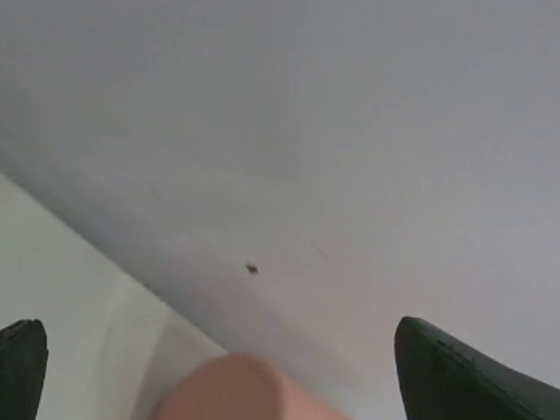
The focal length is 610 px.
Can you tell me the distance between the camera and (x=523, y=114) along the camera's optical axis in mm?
147

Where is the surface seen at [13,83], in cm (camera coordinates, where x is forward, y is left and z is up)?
(15.4, 7.0, 3.3)

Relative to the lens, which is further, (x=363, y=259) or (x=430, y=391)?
(x=363, y=259)

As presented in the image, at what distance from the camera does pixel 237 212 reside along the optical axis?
7.34 inches

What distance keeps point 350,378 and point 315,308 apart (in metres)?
0.063

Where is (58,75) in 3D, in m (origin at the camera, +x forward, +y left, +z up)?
(0.153, 0.057, 0.035)

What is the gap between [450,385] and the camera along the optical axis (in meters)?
0.115

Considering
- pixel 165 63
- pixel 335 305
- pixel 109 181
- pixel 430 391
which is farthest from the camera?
pixel 335 305

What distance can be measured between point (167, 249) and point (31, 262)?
0.049m

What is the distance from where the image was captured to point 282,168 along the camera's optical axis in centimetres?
17.0

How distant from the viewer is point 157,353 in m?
0.226

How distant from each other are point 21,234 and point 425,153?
0.119m

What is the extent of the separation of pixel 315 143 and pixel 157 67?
0.045 meters

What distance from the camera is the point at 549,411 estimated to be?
0.294ft

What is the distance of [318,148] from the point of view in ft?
0.535

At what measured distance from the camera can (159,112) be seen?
0.523 ft

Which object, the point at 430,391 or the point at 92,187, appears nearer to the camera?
the point at 430,391

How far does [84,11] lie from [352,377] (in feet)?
0.651

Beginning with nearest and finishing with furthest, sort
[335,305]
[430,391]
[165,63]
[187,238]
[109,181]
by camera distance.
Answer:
[430,391] → [165,63] → [109,181] → [187,238] → [335,305]

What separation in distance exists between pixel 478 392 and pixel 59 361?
0.132 m

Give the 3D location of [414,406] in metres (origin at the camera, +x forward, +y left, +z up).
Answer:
(0.139, -0.030, -0.045)

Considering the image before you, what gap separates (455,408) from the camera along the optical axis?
0.112 metres

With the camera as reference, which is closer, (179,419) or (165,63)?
(165,63)
